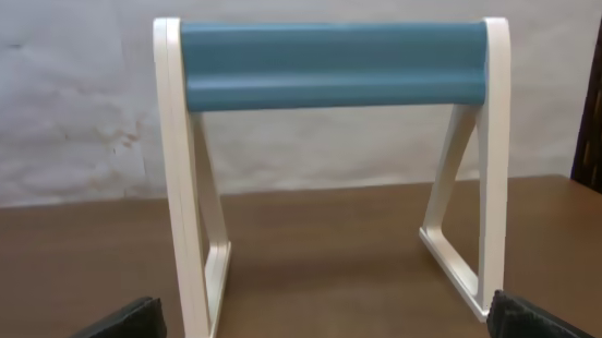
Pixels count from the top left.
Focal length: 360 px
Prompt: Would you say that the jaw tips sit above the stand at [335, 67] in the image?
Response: No

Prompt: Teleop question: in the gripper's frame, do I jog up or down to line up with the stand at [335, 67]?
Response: Up

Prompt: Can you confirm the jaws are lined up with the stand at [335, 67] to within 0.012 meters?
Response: No

